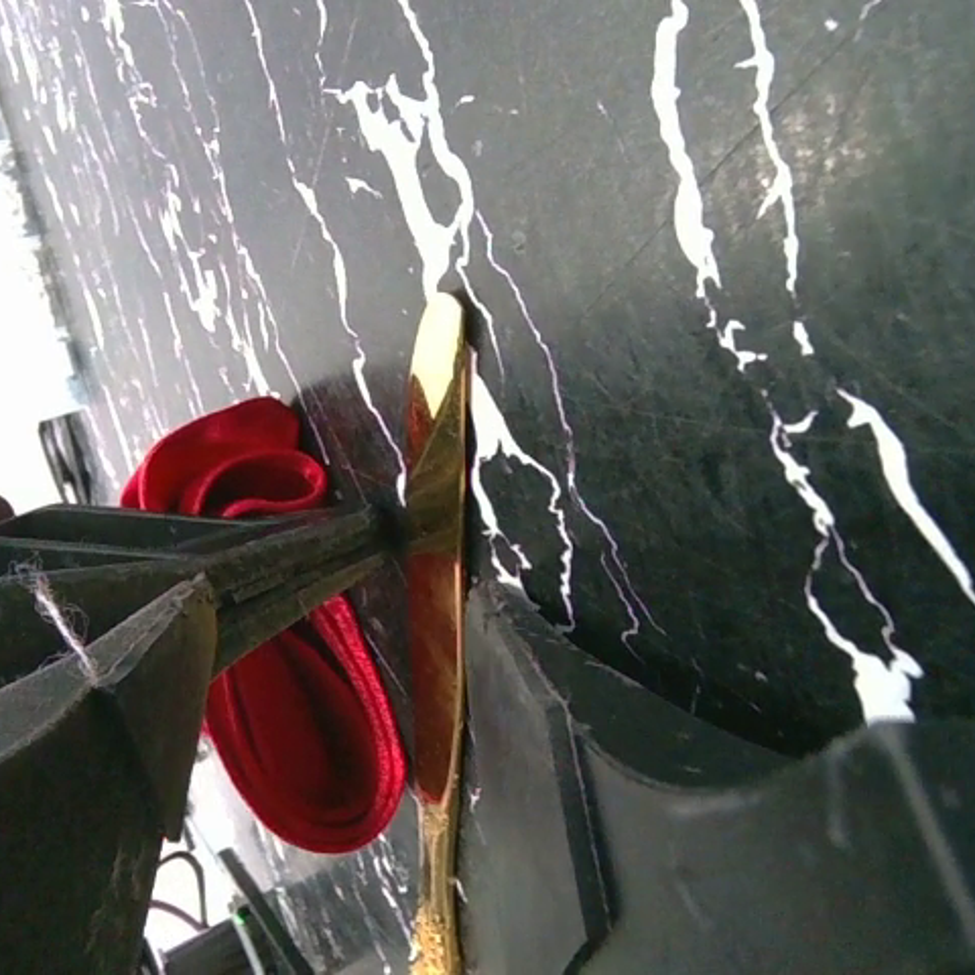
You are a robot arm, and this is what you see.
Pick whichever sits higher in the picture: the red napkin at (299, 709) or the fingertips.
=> the fingertips
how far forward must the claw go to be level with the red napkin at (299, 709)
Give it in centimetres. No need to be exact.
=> 2 centimetres
